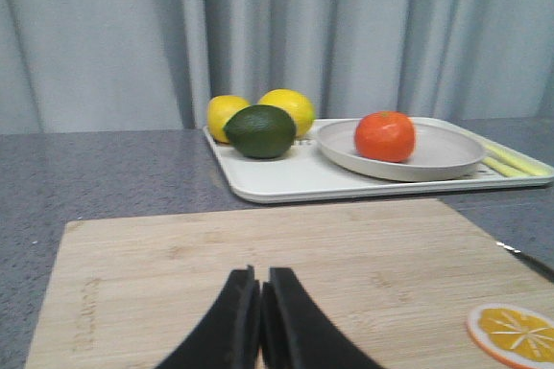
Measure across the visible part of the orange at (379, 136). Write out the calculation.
Real size: about 6.8 cm
Opposite edges: (354, 136), (415, 136)
Size in the image = 415 - 354 = 61 px
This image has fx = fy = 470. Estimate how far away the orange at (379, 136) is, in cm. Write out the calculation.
Depth = focal length * real size / size in the image = 470 * 6.8 / 61 = 52.4 cm
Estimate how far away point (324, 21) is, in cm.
71.3
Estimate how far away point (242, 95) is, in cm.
72.1
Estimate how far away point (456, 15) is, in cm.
73.8
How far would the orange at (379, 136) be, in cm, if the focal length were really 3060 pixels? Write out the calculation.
Depth = focal length * real size / size in the image = 3060 * 6.8 / 61 = 341.1 cm
